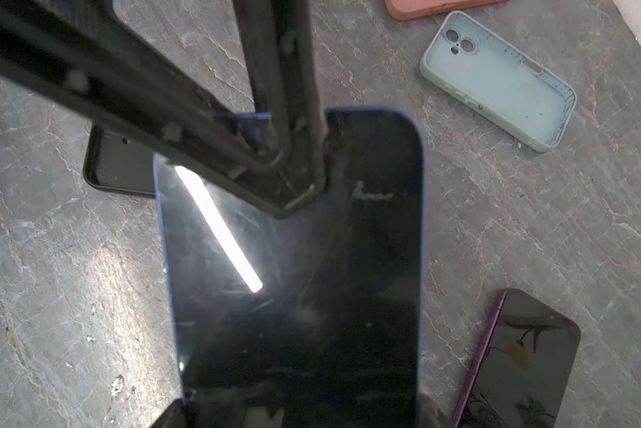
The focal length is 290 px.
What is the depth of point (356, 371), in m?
0.086
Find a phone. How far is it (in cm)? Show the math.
Position in the image: (523, 361)
Edge pixels: (466, 380), (558, 408)
Size in the image = √((558 − 466)² + (408 − 380)²) = 96 px
Real size ≈ 7.5 cm
Distance from the camera = focal length × real size ÷ size in the image = 290 × 7.5 ÷ 96 = 22.7 cm
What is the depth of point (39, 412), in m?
0.204
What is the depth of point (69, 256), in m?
0.225
